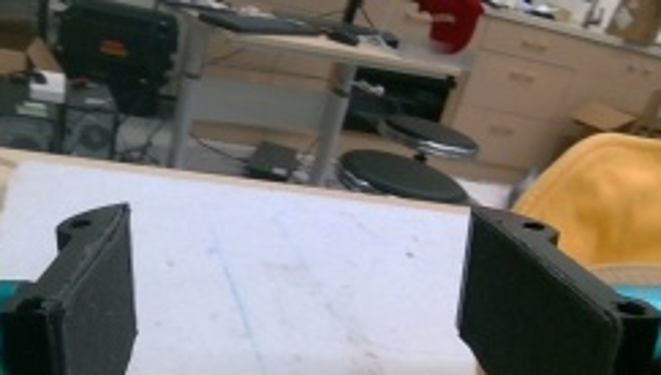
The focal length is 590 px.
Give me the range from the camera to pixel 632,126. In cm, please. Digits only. 305.5
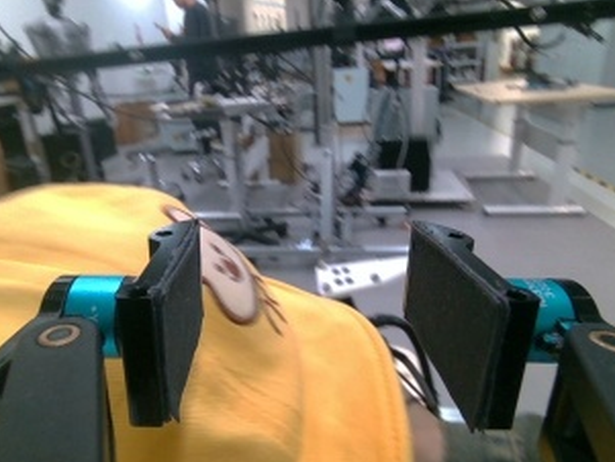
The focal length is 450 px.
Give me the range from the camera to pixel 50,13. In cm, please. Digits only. 295.3
